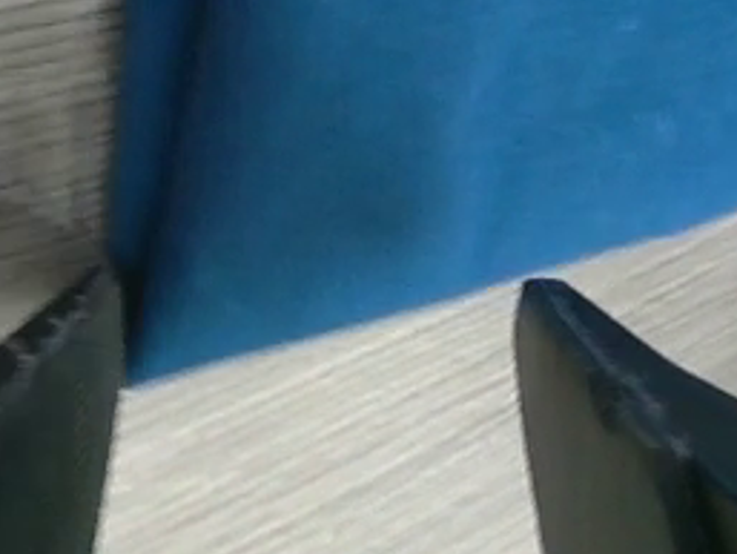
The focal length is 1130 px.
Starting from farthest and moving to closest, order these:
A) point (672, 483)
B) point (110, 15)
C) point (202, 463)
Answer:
point (202, 463), point (110, 15), point (672, 483)

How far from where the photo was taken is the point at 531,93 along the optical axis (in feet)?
0.596

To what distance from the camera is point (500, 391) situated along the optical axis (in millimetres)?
235

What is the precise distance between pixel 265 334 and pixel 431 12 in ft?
0.177

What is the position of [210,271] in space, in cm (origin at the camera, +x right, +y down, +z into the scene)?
(-2.2, -0.1, 15.6)

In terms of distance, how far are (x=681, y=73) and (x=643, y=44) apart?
0.015 m

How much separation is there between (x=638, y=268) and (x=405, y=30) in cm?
11.0

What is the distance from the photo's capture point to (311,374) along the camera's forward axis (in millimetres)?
192

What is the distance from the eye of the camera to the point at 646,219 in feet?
0.740

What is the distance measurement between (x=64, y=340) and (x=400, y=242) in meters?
0.073

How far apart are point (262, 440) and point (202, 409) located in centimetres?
1.7

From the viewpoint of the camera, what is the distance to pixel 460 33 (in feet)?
0.528

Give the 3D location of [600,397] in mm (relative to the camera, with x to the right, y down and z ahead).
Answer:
(21, 11, 105)

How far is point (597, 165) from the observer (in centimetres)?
20.4

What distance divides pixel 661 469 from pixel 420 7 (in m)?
0.085

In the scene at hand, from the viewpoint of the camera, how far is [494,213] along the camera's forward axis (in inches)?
7.59

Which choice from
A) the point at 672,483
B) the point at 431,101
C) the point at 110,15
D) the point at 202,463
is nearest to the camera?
the point at 672,483

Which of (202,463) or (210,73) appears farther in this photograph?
(202,463)

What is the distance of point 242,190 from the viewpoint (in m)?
0.152

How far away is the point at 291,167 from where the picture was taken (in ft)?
0.508

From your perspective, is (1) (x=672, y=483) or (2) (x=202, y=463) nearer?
(1) (x=672, y=483)

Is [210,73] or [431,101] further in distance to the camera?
[431,101]

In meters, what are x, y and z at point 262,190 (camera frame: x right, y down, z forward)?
(-0.015, -0.012, 0.154)
